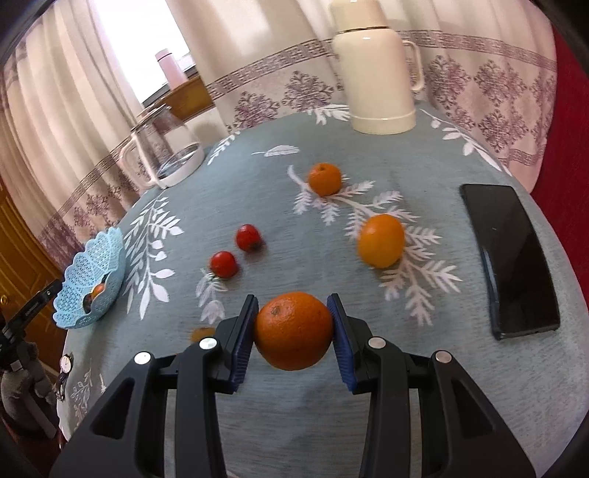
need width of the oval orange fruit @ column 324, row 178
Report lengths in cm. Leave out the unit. 3.8
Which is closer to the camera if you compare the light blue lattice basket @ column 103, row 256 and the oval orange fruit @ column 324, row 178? oval orange fruit
